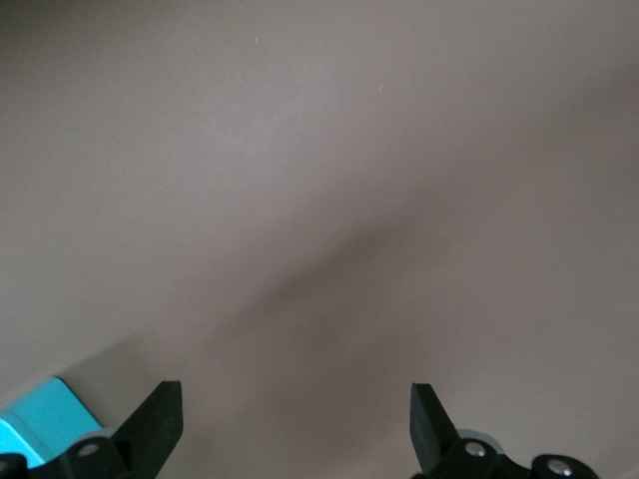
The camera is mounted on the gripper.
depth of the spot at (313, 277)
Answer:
~511 millimetres.
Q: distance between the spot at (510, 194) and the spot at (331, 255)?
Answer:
~248 millimetres.
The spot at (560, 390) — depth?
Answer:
~561 millimetres.
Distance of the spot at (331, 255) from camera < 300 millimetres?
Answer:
No.
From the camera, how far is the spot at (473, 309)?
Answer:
~534 millimetres.
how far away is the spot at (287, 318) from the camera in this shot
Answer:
~519 millimetres.
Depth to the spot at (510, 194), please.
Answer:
~504 millimetres.
